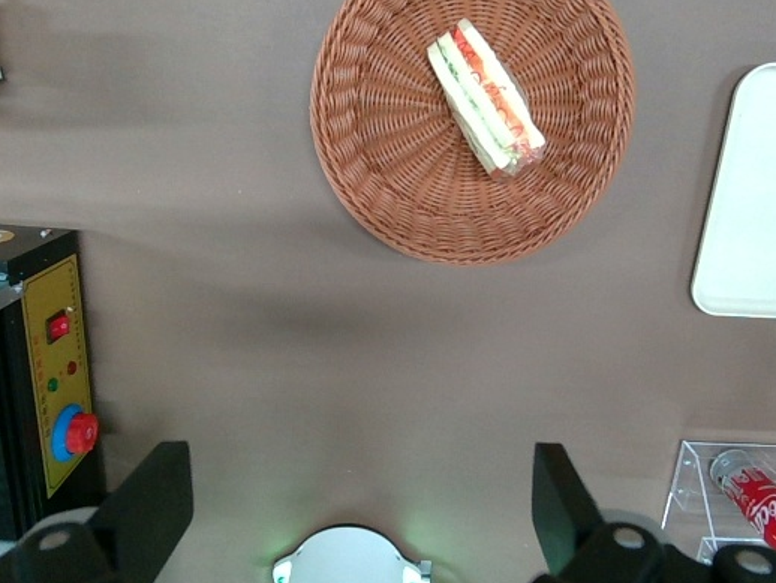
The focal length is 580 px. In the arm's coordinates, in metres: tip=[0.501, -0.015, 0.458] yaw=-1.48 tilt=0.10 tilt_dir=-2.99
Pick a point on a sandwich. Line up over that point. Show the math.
Sandwich: at (484, 98)
Where the gripper would land: (392, 201)
Gap right in the picture ≈ 0.080 m
Gap up in the picture ≈ 0.098 m
Picture right, in the arm's axes = (cos(yaw), sin(yaw)) = (cos(-1.48), sin(-1.48)) = (0.091, -0.996)
Picture up, in the arm's axes = (-sin(yaw), cos(yaw)) = (0.996, 0.091)
Move = gap right × picture right + gap up × picture up = 0.080 × (0.091, -0.996) + 0.098 × (0.996, 0.091) = (0.105, -0.071) m
Target = tip + move = (0.501, -0.015) + (0.105, -0.071) = (0.606, -0.086) m
Distance to move = √(0.105² + (-0.071)²) = 0.127 m
Lined up before the move (within 0.02 m)? 0.127 ≥ 0.02, so no
